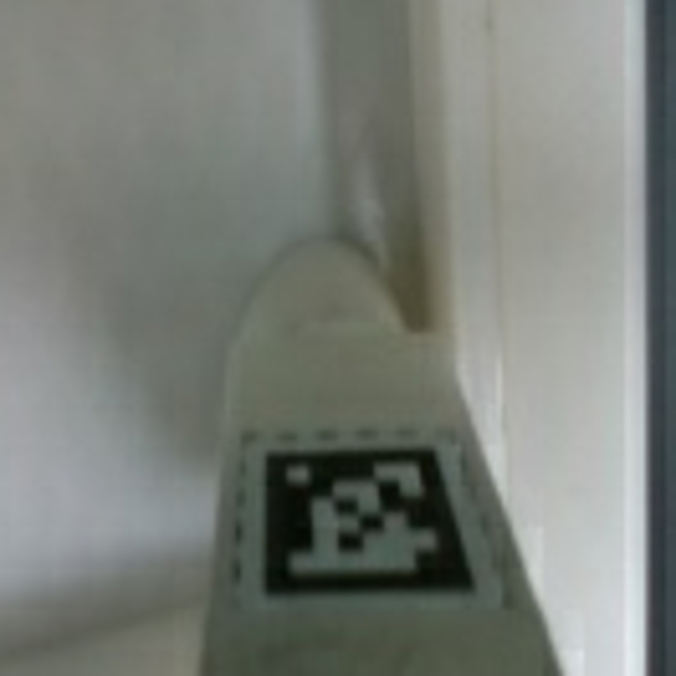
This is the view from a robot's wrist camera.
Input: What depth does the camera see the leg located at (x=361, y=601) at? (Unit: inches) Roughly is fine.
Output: 3 in
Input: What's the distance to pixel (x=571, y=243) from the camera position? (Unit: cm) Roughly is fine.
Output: 12 cm
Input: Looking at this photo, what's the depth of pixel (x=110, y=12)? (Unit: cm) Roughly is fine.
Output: 13 cm
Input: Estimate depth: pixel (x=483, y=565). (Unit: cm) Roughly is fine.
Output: 8 cm
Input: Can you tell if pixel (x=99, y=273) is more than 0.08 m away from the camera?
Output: Yes
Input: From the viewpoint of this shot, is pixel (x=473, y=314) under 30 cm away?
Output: Yes
